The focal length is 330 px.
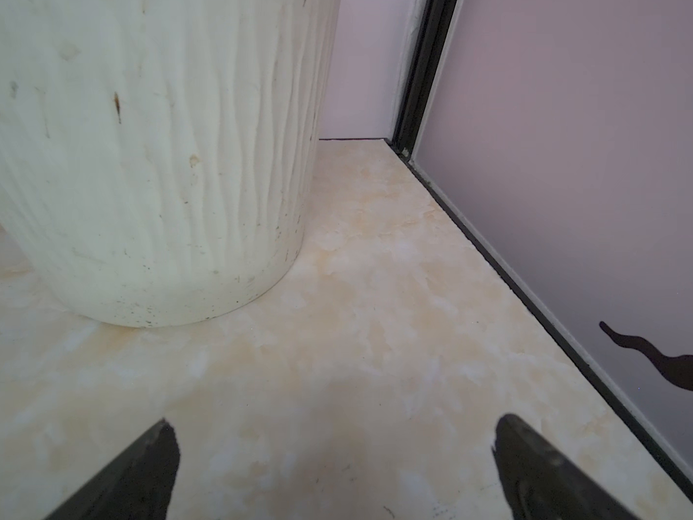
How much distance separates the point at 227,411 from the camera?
202mm

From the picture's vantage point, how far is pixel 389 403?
22.2cm

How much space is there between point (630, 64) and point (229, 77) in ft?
1.049

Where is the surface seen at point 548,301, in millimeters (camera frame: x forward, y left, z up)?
(370, -220, -42)

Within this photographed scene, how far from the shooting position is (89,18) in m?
0.103

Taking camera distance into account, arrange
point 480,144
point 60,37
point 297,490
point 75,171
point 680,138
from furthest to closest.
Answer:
point 480,144 > point 680,138 > point 297,490 > point 75,171 > point 60,37

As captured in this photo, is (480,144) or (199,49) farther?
(480,144)

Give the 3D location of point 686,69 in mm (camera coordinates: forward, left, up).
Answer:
(240, -243, 128)

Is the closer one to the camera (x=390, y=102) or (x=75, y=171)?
(x=75, y=171)

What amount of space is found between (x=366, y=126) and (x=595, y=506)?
1.799 ft

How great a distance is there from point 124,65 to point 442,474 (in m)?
0.244

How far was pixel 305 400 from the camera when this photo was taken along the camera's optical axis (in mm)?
215

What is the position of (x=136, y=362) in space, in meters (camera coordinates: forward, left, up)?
(0.212, 0.138, -0.062)

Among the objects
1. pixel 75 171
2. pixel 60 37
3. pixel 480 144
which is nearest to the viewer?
pixel 60 37

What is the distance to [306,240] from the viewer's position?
321mm

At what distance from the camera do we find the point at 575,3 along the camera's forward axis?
0.990ft

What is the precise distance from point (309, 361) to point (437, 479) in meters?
0.101

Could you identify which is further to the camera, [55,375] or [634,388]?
[634,388]

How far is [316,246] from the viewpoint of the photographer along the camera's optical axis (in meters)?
0.318

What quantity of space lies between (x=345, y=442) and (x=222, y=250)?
0.131 meters

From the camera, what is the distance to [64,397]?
0.191 m

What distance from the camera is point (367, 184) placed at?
0.413 m

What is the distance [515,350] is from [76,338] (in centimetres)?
32.1
